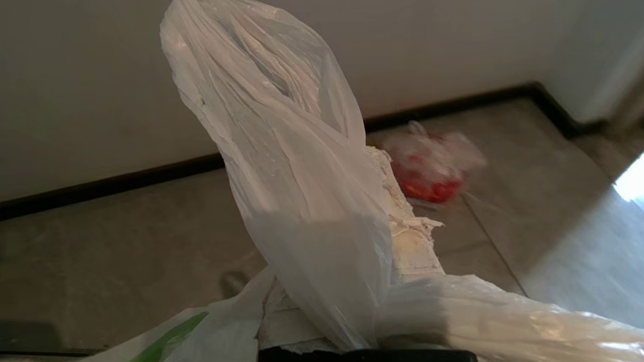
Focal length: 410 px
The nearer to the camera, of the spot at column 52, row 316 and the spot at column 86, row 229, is the spot at column 52, row 316.
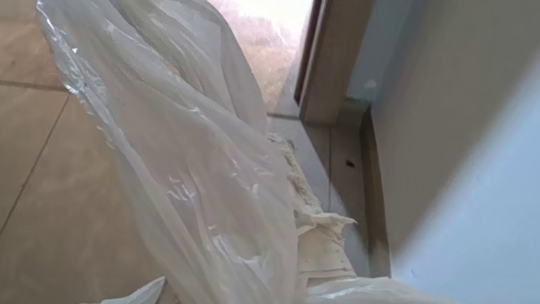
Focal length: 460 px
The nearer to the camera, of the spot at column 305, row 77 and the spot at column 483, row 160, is the spot at column 483, row 160.
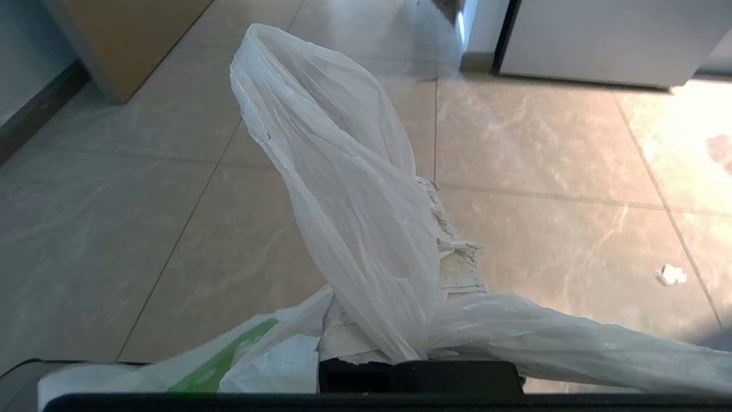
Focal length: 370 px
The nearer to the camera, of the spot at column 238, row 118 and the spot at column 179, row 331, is the spot at column 179, row 331.
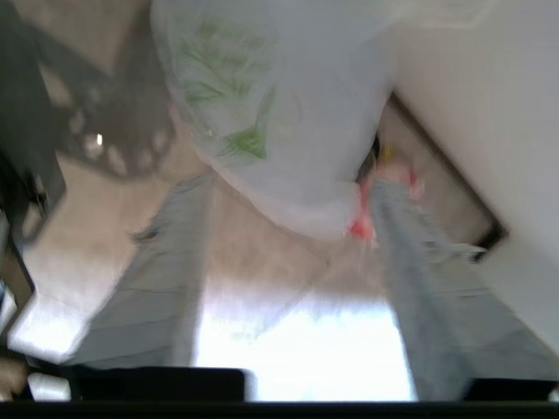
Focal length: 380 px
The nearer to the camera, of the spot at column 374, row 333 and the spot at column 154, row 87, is the spot at column 154, row 87.
